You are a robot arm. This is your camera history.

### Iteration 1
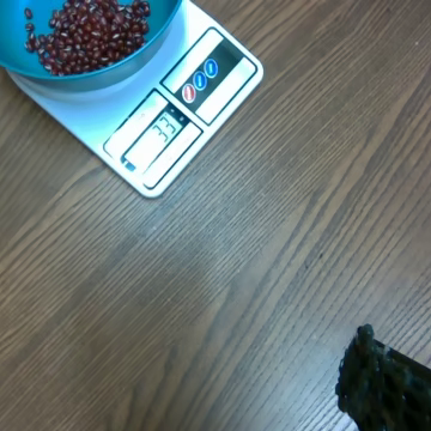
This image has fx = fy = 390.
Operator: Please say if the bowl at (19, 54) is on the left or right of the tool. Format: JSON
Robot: {"value": "left"}
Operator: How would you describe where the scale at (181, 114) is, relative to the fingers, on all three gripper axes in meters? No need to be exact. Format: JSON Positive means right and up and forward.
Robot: {"right_m": 0.01, "up_m": 0.01, "forward_m": 0.26}

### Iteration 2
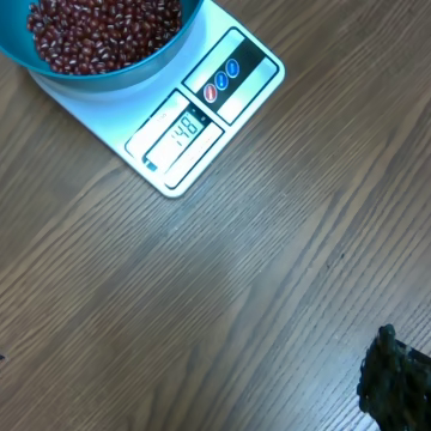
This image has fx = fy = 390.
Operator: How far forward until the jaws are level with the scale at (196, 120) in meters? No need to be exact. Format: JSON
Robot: {"value_m": 0.26}

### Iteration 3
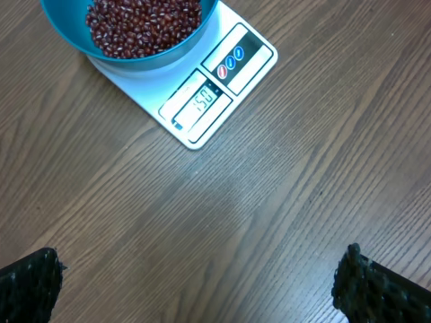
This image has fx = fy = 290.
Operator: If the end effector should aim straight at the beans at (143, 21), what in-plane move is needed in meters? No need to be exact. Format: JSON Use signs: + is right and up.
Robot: {"right_m": -0.06, "up_m": 0.07}
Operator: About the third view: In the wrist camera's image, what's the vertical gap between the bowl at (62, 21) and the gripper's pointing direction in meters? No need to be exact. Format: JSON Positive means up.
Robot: {"up_m": 0.07}
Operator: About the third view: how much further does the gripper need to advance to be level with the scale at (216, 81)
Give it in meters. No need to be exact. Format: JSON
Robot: {"value_m": 0.26}
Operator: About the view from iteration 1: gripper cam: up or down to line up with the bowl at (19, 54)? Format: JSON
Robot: {"value": "up"}
